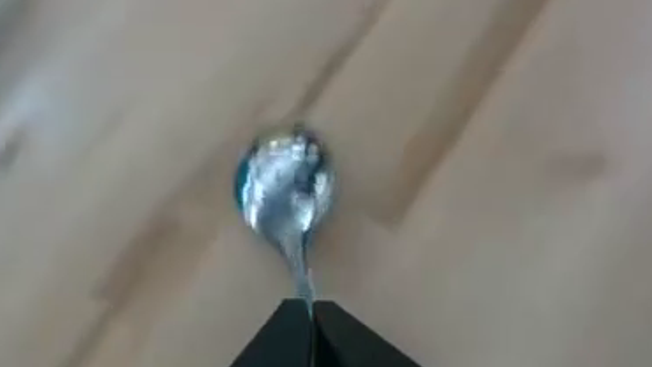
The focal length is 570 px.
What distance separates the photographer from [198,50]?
19.5 cm

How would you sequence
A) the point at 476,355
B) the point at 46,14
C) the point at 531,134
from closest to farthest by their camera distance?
the point at 476,355, the point at 531,134, the point at 46,14

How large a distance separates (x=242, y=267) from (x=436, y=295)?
55 mm

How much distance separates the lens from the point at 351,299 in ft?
0.52

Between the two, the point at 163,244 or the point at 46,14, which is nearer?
the point at 163,244

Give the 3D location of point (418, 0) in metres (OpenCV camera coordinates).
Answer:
(0.029, -0.058, 0.192)

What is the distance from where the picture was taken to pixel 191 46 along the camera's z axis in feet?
0.64

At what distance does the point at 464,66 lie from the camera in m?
0.18

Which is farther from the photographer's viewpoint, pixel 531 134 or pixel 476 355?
pixel 531 134

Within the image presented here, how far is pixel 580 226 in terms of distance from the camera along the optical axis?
0.16 meters

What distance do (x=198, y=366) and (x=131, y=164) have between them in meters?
0.07

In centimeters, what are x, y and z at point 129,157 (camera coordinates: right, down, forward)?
(-6.5, -0.8, 18.2)

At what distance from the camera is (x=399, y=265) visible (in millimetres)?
161

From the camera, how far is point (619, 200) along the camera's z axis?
0.531 ft

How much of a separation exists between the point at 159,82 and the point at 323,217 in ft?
0.25

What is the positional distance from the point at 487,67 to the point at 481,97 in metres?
0.01

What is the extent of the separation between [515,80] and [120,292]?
0.438 feet

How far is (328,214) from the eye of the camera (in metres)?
0.17

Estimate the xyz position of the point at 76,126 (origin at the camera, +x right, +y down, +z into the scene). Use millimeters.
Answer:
(-86, -20, 189)

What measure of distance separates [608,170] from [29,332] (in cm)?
17.4

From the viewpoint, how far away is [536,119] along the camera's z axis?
17.3 centimetres

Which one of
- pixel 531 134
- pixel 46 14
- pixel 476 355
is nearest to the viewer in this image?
pixel 476 355
